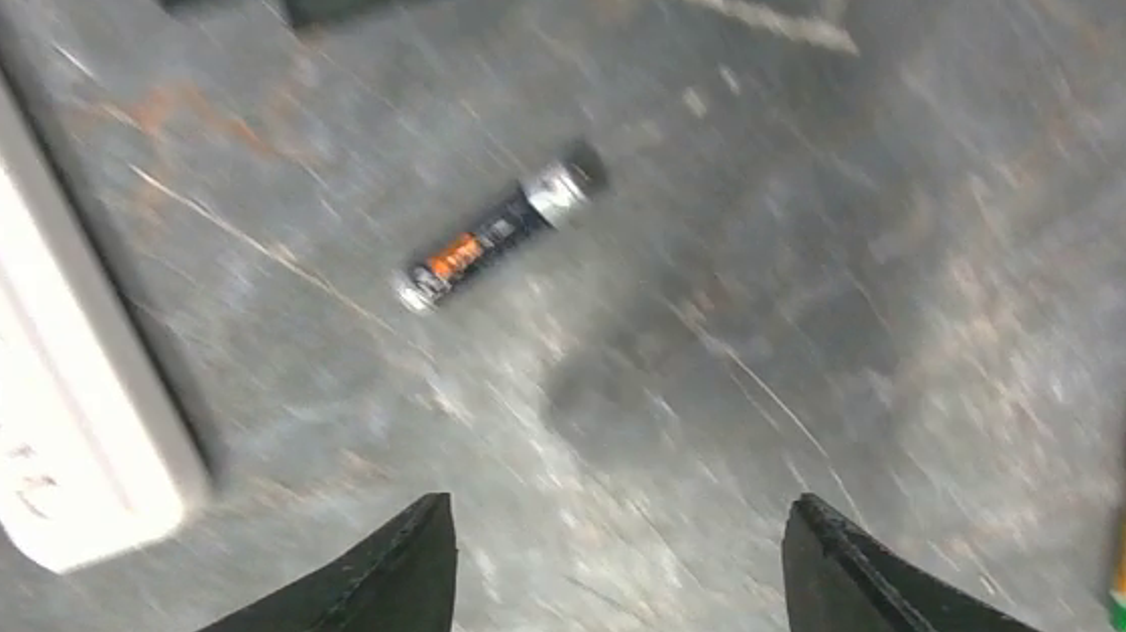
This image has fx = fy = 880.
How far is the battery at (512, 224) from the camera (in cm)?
18.0
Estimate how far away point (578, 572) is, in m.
0.19
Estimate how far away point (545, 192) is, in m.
0.17
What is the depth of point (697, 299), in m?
0.17
